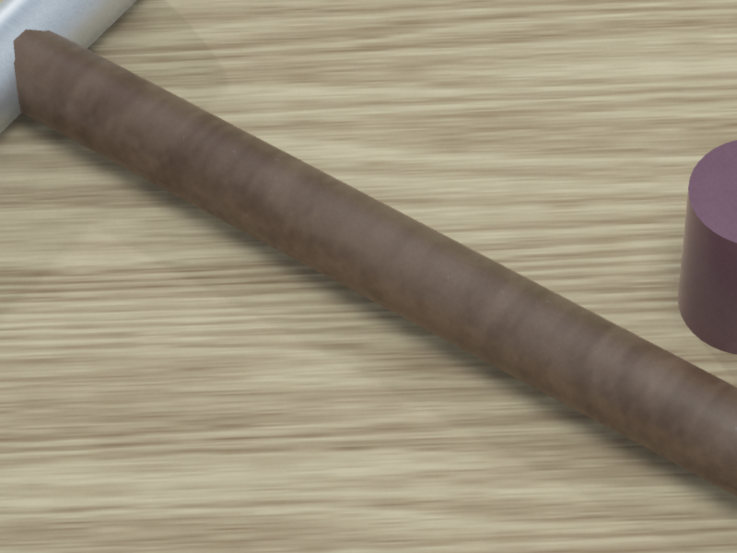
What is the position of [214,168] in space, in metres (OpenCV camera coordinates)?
(-0.042, -0.029, 0.800)

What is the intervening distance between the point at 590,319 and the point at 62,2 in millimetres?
187

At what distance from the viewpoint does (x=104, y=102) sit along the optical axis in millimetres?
815

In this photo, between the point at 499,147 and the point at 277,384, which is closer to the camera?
the point at 277,384

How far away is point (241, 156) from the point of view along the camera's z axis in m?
0.800

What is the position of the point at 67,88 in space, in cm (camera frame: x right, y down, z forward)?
(-8.4, -5.2, 82.0)

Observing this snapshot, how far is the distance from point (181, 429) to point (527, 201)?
121 millimetres

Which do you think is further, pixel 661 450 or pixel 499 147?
pixel 499 147

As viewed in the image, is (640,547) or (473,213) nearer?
(640,547)

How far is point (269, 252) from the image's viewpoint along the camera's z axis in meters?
0.811

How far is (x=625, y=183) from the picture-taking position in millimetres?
824

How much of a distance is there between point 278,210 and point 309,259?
0.015 metres

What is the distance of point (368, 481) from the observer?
30.02 inches

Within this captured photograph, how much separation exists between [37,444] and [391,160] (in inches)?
5.31

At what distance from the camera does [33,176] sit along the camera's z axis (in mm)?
831

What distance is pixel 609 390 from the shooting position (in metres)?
0.753

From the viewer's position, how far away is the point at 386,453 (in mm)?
768

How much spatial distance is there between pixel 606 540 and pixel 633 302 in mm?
78

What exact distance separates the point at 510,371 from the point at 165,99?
12.7 cm

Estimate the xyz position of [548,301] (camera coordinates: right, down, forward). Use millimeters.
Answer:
(47, 7, 766)

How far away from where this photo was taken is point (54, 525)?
0.756 metres
